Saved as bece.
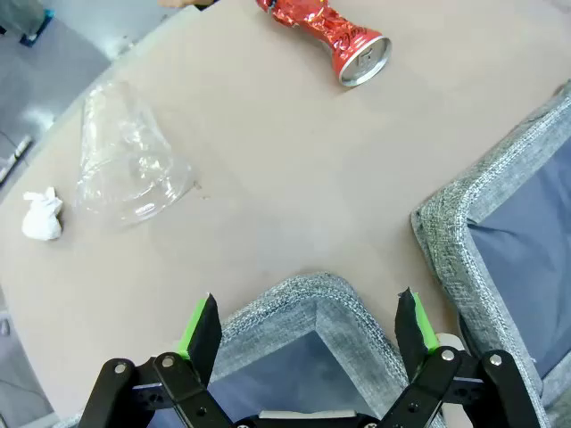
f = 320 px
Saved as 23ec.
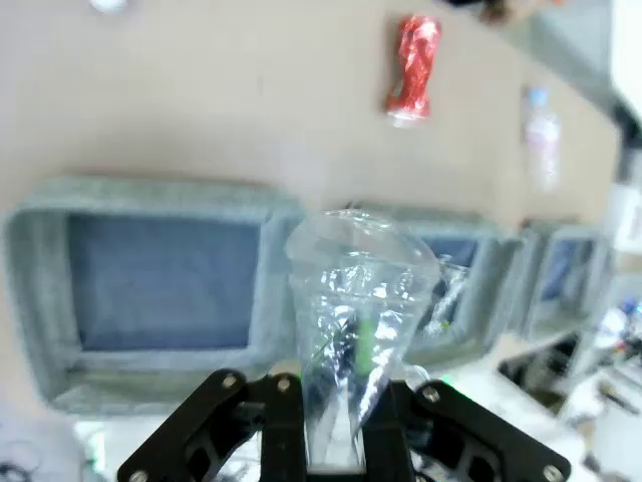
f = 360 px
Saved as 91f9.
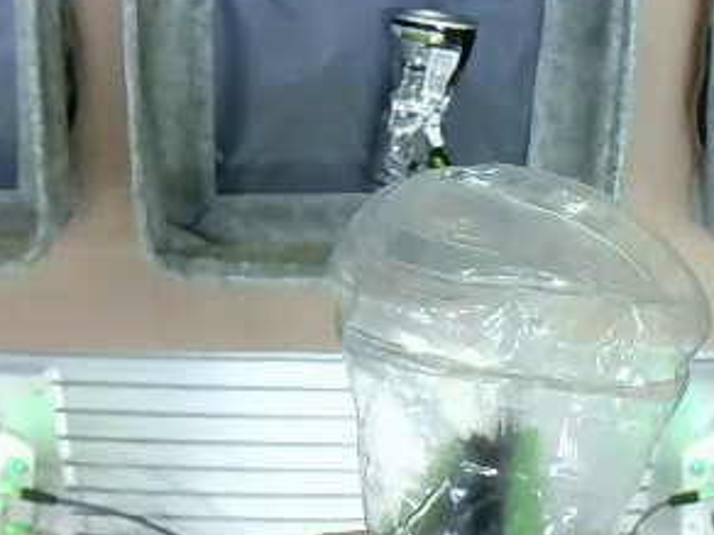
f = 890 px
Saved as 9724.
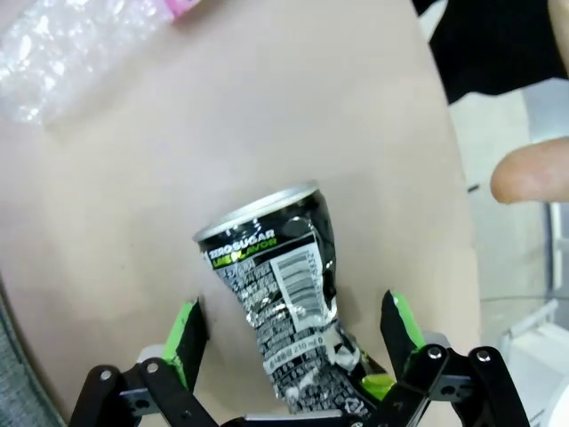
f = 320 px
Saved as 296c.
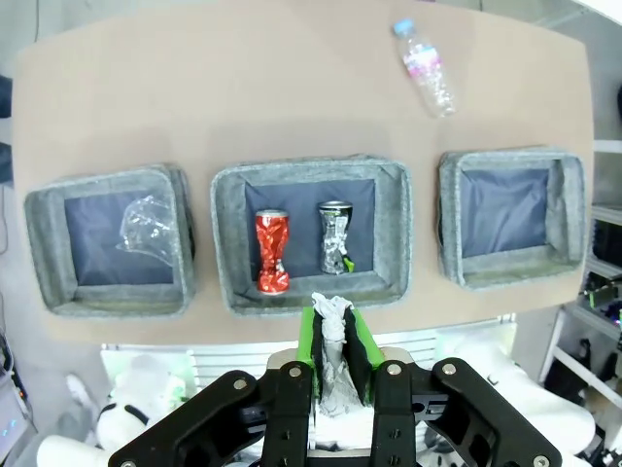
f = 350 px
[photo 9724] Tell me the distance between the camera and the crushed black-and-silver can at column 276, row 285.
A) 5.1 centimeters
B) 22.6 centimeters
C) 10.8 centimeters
C
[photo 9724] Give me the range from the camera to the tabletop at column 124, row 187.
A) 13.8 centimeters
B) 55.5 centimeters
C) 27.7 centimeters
A
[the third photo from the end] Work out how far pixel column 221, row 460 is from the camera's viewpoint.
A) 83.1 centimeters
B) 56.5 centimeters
A
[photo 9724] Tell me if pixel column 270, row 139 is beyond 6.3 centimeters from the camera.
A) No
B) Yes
B
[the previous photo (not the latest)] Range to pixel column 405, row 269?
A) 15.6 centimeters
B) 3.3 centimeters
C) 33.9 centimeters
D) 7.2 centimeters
A
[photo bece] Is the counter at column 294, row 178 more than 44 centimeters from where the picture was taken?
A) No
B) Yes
A
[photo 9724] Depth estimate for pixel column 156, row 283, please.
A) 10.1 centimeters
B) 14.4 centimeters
B
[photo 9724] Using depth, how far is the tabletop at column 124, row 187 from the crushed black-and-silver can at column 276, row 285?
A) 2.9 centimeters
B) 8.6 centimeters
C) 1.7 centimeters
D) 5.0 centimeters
B
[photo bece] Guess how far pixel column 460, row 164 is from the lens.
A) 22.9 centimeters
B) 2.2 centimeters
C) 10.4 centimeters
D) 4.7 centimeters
A
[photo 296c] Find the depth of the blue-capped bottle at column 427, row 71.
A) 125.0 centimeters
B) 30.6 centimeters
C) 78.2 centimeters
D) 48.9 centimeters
D
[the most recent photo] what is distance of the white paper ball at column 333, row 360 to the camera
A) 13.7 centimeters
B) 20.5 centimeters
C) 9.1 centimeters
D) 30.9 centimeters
A
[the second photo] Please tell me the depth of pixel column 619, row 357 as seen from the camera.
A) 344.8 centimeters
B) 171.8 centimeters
B
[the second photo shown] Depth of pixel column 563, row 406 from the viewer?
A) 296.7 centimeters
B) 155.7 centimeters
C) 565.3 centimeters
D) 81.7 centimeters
B
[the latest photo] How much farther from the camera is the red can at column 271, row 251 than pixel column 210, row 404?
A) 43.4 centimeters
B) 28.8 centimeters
A
